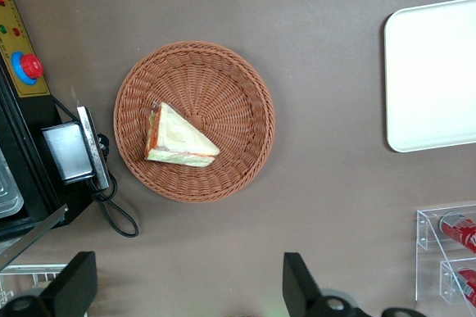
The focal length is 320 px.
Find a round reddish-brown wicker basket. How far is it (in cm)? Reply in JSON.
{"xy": [234, 93], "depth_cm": 59.5}
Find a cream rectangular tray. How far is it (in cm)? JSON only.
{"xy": [434, 78], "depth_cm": 59.3}
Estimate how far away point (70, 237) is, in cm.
69.6
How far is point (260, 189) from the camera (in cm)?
65.8
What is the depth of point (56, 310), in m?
0.112
